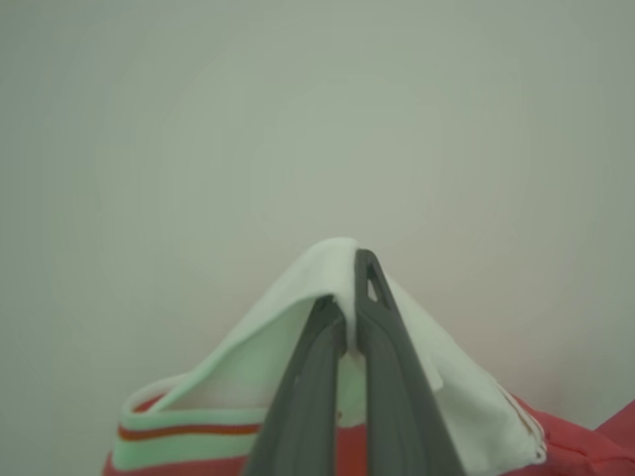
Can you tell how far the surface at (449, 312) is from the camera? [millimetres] 268 millimetres
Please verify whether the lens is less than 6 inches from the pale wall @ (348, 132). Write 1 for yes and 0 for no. 0
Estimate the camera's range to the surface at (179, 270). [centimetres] 20.3 centimetres
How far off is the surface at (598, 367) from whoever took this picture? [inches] 14.0 inches
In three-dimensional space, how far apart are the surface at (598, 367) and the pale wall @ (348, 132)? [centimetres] 42.4 centimetres
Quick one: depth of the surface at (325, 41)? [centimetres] 27.3 centimetres
